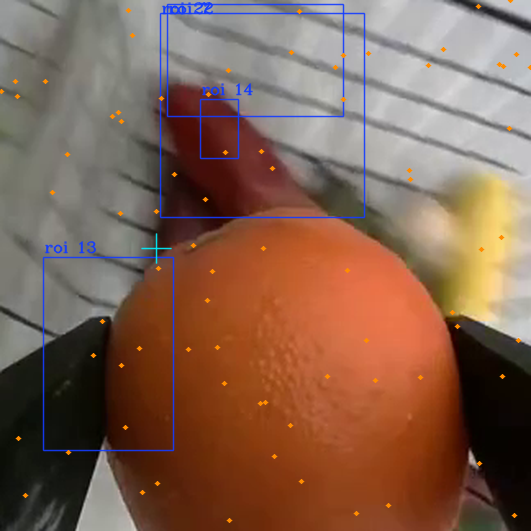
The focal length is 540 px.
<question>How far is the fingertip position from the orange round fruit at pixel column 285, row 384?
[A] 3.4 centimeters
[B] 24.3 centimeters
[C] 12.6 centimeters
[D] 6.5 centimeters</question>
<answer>A</answer>
